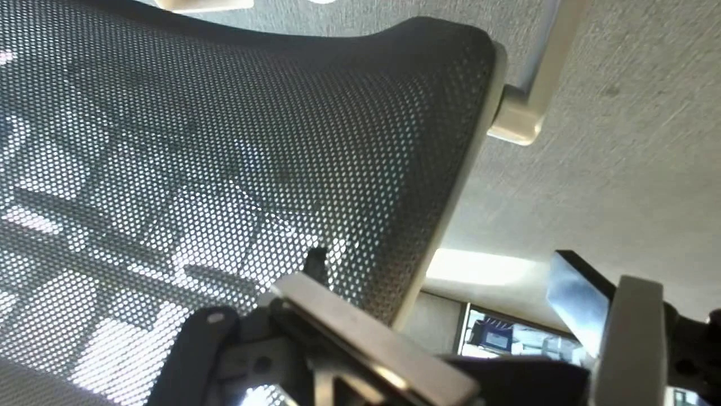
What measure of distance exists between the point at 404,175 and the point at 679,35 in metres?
1.478

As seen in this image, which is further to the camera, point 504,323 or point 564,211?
point 504,323

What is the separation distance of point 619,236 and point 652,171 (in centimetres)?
73.4

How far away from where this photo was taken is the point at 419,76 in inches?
7.23

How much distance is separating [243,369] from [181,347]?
0.065 ft

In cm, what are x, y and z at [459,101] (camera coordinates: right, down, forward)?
(4.0, -4.3, 17.0)

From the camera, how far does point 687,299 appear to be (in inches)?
118.10

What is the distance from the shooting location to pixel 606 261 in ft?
9.159

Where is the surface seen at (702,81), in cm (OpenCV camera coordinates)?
(109.9, -39.9, 133.6)

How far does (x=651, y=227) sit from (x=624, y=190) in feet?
1.398

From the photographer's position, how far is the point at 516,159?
6.533ft

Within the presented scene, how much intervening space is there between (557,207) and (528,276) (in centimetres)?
124.0

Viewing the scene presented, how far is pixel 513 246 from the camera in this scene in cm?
297.5

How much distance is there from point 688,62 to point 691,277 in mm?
1984

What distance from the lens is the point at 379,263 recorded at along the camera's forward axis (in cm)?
16.6

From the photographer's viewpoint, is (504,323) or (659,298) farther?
(504,323)

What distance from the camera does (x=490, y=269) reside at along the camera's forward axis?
11.372ft

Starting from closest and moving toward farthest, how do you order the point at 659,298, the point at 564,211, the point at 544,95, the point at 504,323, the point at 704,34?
the point at 659,298 < the point at 544,95 < the point at 704,34 < the point at 564,211 < the point at 504,323

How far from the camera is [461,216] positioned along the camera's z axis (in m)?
2.682

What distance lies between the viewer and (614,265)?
2.813m

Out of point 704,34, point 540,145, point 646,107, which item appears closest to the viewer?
point 704,34

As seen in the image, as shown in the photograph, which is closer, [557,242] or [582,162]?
[582,162]

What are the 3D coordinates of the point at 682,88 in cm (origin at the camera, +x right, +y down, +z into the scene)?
(107.1, -39.0, 138.1)
